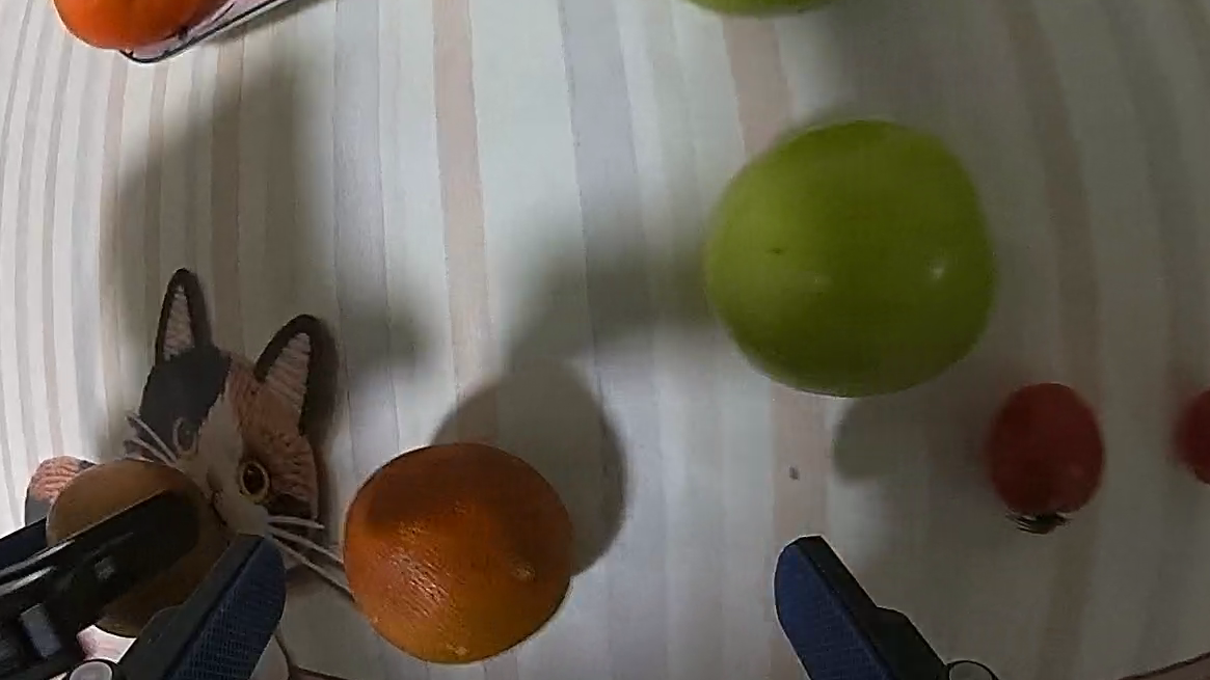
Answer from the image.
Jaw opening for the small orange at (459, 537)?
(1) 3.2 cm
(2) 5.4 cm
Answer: (2) 5.4 cm
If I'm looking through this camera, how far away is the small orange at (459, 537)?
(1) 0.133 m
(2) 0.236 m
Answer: (1) 0.133 m
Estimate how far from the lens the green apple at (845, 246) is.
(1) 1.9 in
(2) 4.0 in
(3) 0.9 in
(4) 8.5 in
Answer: (2) 4.0 in
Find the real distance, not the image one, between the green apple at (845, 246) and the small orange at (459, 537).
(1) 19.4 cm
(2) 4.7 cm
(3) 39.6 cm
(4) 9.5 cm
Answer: (4) 9.5 cm
